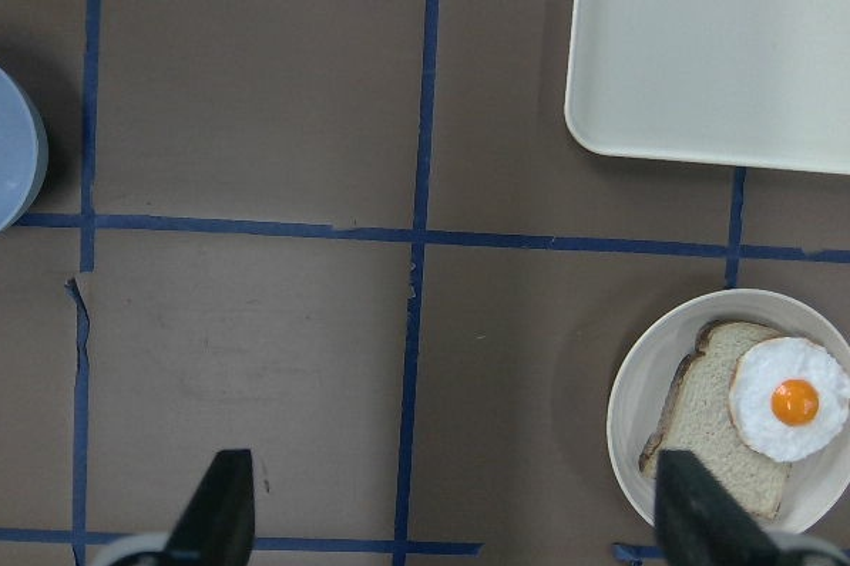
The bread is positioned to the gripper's right.
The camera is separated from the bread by 48.8 centimeters.
